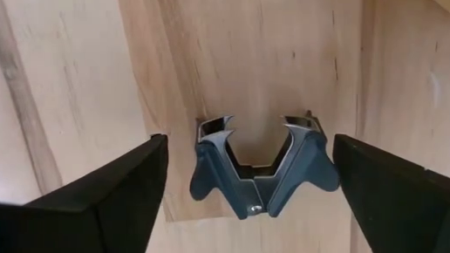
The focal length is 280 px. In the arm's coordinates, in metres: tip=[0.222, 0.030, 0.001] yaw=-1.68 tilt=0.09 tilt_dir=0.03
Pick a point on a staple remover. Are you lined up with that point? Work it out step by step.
Staple remover: pixel (258, 169)
Where the gripper would land: (251, 133)
Gap right in the image ≈ 0.002 m
Gap up in the image ≈ -0.012 m
Image right, in the arm's axes = (cos(yaw), sin(yaw)) = (cos(-1.68), sin(-1.68)) = (-0.109, -0.994)
Image up, in the arm's axes = (-sin(yaw), cos(yaw)) = (0.994, -0.109)
Move = gap right × image right + gap up × image up = 0.002 × (-0.109, -0.994) + (-0.012) × (0.994, -0.109) = (-0.012, -0.001) m
New position = tip + move = (0.222, 0.030) + (-0.012, -0.001) = (0.210, 0.029) m
Length of the move = √((-0.012)² + (-0.001)²) = 0.012 m
Lined up (within 0.02 m)? 0.012 < 0.02, so yes
